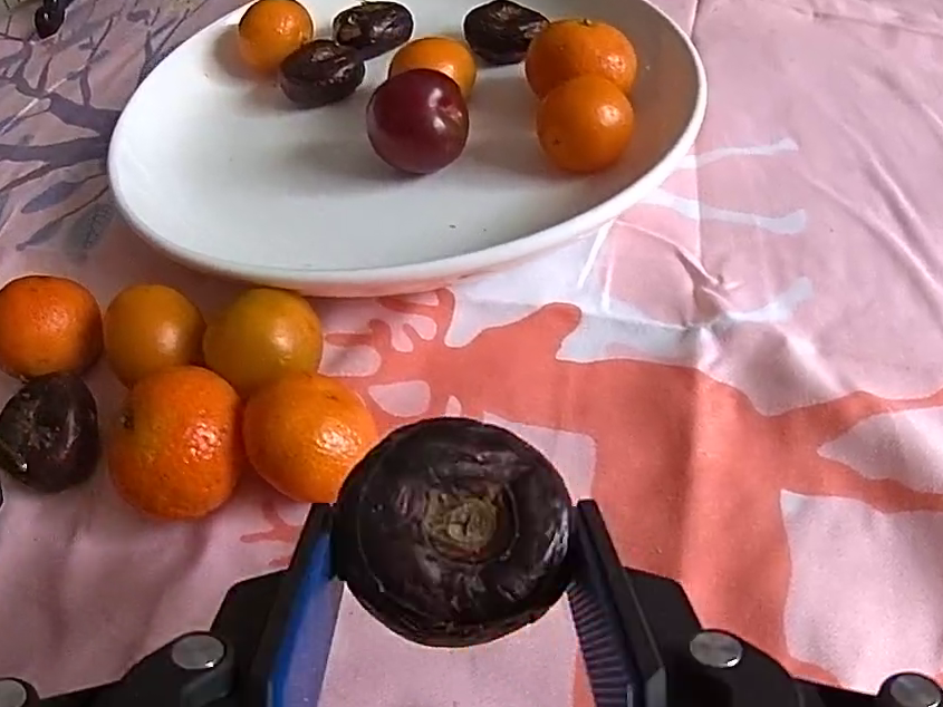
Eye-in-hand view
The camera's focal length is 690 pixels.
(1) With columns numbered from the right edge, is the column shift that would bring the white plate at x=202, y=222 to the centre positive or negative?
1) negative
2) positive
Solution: 1) negative
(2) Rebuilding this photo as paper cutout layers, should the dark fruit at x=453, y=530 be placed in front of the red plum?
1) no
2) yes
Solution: 2) yes
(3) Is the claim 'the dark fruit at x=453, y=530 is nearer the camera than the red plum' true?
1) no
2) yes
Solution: 2) yes
